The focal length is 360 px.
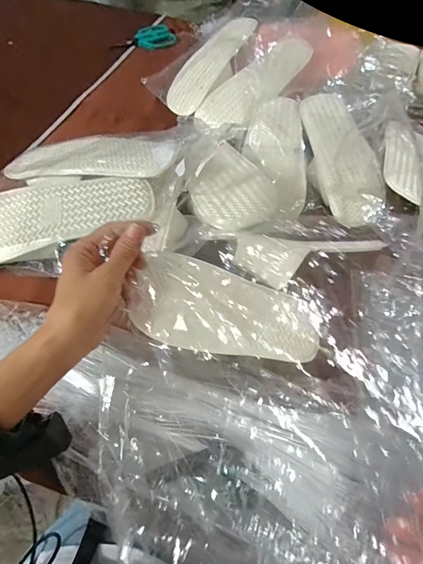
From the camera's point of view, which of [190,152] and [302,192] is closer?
[190,152]

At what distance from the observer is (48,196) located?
482 millimetres

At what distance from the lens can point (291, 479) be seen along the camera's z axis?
1.160ft

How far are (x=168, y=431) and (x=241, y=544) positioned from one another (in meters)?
0.117

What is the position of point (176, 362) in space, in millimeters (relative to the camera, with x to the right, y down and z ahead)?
(-37, 85, 380)

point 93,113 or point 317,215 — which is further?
point 93,113

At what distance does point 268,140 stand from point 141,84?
33.7 centimetres

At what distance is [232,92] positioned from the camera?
2.063ft

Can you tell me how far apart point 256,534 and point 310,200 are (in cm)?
41.6

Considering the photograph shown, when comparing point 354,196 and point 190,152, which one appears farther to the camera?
point 354,196

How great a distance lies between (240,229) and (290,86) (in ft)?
1.150

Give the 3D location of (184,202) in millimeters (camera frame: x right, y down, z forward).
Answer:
(-36, -105, 476)

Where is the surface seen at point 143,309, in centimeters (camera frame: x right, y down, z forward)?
(-6.4, 2.6, 33.8)

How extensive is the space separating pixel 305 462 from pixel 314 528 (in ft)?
0.179

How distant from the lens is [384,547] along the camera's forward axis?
0.977 ft

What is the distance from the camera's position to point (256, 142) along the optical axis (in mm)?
553

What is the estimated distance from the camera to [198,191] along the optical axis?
48.3 centimetres

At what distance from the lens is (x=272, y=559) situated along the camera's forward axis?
12.57 inches

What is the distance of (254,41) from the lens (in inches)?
25.60

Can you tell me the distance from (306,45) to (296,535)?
28.31 inches

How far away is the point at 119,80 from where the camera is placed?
71.3 centimetres

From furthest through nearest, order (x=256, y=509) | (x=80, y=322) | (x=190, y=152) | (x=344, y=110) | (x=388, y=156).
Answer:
(x=344, y=110) > (x=388, y=156) > (x=190, y=152) > (x=256, y=509) > (x=80, y=322)

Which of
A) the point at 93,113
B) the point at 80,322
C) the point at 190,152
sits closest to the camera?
the point at 80,322
